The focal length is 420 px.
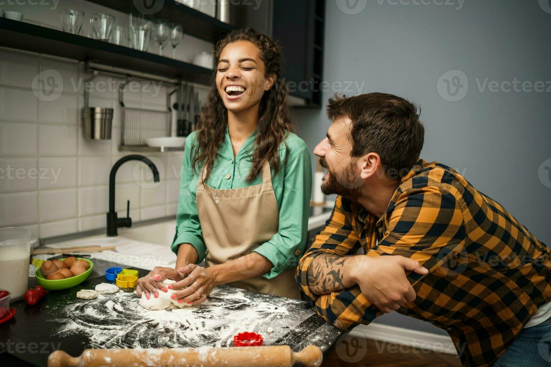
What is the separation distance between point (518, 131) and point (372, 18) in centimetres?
121

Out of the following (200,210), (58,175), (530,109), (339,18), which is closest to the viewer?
(200,210)

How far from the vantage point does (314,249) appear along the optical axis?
124 centimetres

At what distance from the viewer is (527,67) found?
8.29ft

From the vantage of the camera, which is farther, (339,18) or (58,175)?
(339,18)

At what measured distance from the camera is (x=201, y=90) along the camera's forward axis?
253cm

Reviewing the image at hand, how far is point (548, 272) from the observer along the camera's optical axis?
1.17m

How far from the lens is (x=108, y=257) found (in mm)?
1552

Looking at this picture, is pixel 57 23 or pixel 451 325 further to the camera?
pixel 57 23

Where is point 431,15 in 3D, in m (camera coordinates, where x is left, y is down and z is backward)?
(-1.02, -1.11, -2.74)

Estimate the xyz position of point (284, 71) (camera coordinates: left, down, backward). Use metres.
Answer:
(-0.06, -0.69, -2.58)

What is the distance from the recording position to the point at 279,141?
143 cm

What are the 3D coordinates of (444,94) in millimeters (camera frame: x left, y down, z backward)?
(-1103, -581, -2724)

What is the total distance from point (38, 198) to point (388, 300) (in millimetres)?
1415

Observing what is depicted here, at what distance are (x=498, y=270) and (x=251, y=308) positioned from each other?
653 millimetres

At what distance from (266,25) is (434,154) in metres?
1.39

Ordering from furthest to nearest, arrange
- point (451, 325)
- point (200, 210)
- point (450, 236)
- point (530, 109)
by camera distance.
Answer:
point (530, 109), point (200, 210), point (451, 325), point (450, 236)

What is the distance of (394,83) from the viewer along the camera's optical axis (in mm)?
2858

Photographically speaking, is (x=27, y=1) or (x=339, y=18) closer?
(x=27, y=1)

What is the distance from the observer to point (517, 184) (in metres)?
2.59

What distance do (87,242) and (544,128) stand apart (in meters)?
2.59

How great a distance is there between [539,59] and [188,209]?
230 centimetres

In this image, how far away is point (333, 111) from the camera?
1233 millimetres
